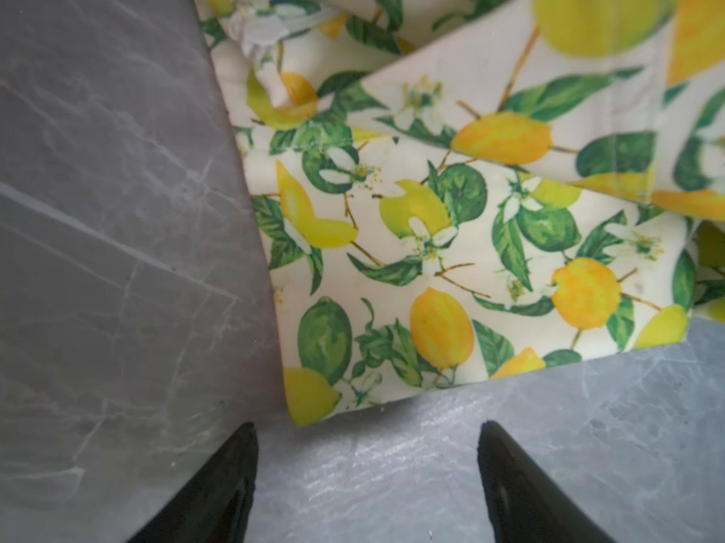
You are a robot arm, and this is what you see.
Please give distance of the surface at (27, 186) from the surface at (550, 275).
0.176 metres

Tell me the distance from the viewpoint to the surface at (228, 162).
0.103 metres

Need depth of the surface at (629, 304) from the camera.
0.116 metres

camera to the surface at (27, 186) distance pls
0.095 metres

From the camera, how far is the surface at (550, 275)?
0.114 metres

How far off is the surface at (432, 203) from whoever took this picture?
0.109 metres

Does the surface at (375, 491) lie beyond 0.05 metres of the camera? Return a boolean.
True

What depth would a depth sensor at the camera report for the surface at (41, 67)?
0.094 metres

